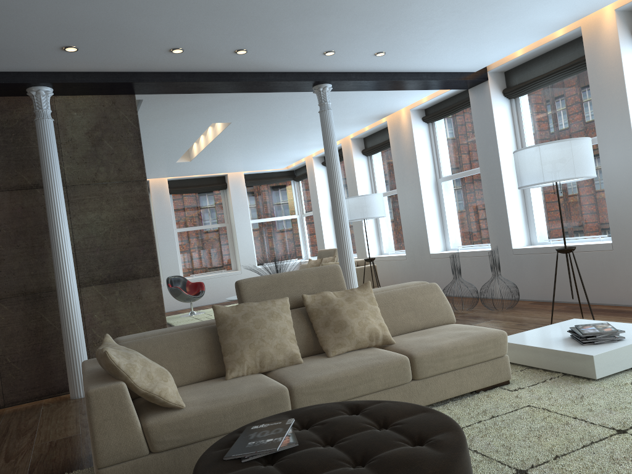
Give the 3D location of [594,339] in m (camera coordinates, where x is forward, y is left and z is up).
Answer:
(3.67, -1.87, -0.69)

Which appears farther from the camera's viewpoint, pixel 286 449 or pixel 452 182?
pixel 452 182

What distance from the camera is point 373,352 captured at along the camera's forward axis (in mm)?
3445

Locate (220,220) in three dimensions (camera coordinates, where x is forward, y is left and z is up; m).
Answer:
(13.28, 2.33, 0.40)

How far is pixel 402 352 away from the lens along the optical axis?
134 inches

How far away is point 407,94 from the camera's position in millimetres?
7693

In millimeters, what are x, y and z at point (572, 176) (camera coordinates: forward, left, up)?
(4917, -2304, 546)

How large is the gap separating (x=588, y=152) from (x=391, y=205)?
17.5ft

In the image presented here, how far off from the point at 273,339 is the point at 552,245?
463cm

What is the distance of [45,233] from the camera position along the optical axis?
5284mm

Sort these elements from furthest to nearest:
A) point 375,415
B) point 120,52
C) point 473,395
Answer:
point 120,52
point 473,395
point 375,415

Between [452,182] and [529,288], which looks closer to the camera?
[529,288]

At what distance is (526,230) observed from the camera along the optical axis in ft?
23.7

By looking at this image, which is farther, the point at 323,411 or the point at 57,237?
the point at 57,237

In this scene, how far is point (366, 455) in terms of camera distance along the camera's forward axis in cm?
195

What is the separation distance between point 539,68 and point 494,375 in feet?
15.1

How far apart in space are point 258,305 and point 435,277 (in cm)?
565

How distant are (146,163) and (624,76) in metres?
7.82

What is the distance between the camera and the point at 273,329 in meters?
3.39

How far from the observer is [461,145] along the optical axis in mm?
8305

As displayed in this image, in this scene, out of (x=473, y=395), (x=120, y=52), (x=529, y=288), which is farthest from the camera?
(x=529, y=288)

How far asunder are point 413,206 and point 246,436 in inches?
281

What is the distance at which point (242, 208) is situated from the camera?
13152 mm
